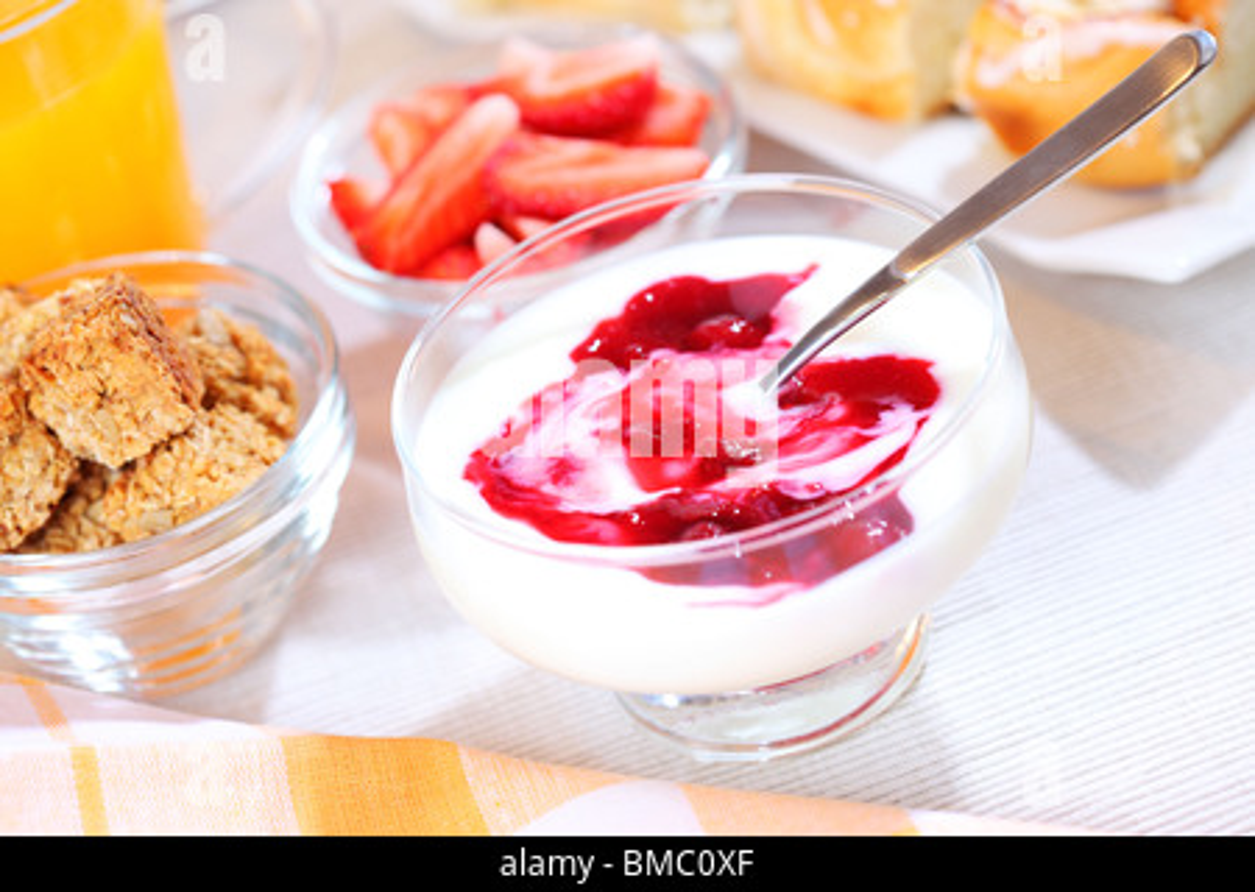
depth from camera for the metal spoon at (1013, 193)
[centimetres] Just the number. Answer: 40.8
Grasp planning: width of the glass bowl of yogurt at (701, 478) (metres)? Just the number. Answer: 0.106
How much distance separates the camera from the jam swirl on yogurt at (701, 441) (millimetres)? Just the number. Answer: 405
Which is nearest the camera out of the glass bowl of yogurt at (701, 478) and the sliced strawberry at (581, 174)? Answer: glass bowl of yogurt
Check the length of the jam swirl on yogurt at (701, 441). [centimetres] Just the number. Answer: 7.6
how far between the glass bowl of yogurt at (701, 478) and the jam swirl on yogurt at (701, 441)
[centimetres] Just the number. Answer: 0.9
